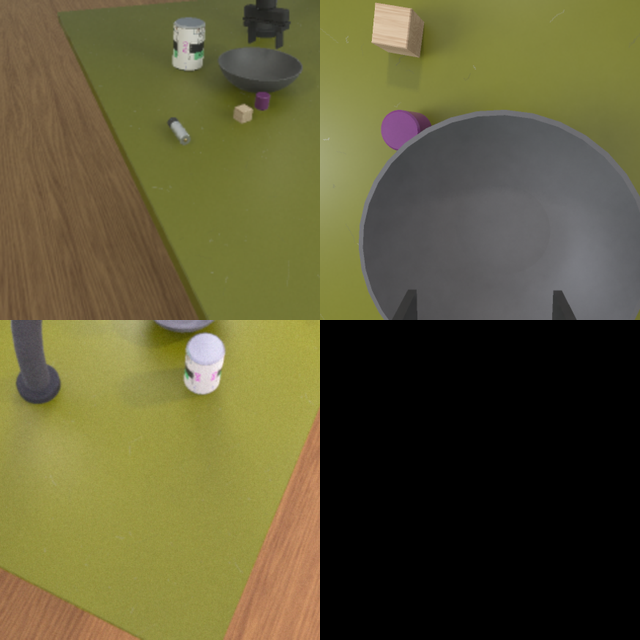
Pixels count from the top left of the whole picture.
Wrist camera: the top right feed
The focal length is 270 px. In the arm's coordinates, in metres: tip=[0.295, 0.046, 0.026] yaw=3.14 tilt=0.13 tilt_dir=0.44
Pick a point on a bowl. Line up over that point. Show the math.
Bowl: at (504, 234)
Spot straight below the gripper: (498, 237)
Error right in the picture ≈ 0.005 m
Error up in the picture ≈ 0.003 m
Picture right, in the arm's axes = (cos(yaw), sin(yaw)) = (cos(3.14), sin(3.14)) = (-1.000, 0.002)
Picture up, in the arm's axes = (-sin(yaw), cos(yaw)) = (-0.002, -1.000)
Move = error right * picture right + error up * picture up = 0.005 * (-1.000, 0.002) + 0.003 * (-0.002, -1.000) = (-0.005, -0.003) m
Goal = tip + move = (0.295, 0.046) + (-0.005, -0.003) = (0.290, 0.043) m
Distance to move = sqrt((-0.005)^2 + (-0.003)^2) = 0.006 m
Lined up to begin with (within 0.02 m)? 0.006 < 0.02, so yes
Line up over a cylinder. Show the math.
Cylinder: at (402, 127)
Spot straight below the gripper: (498, 237)
Error right in the picture ≈ -0.067 m
Error up in the picture ≈ 0.089 m
Picture right, in the arm's axes = (cos(yaw), sin(yaw)) = (cos(3.14), sin(3.14)) = (-1.000, 0.002)
Picture up, in the arm's axes = (-sin(yaw), cos(yaw)) = (-0.002, -1.000)
Move = error right * picture right + error up * picture up = -0.067 * (-1.000, 0.002) + 0.089 * (-0.002, -1.000) = (0.067, -0.089) m
Goal = tip + move = (0.295, 0.046) + (0.067, -0.089) = (0.362, -0.043) m
Distance to move = sqrt(0.067^2 + (-0.089)^2) = 0.111 m
Lined up to begin with (within 0.02 m)? 0.111 >= 0.02, so no
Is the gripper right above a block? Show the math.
Block: at (397, 30)
Spot straight below the gripper: (498, 237)
Error right in the picture ≈ -0.069 m
Error up in the picture ≈ 0.153 m
Picture right, in the arm's axes = (cos(yaw), sin(yaw)) = (cos(3.14), sin(3.14)) = (-1.000, 0.002)
Picture up, in the arm's axes = (-sin(yaw), cos(yaw)) = (-0.002, -1.000)
Move = error right * picture right + error up * picture up = -0.069 * (-1.000, 0.002) + 0.153 * (-0.002, -1.000) = (0.069, -0.153) m
Goal = tip + move = (0.295, 0.046) + (0.069, -0.153) = (0.364, -0.107) m
Distance to move = sqrt(0.069^2 + (-0.153)^2) = 0.168 m
Lined up (within 0.02 m)? 0.168 >= 0.02, so no
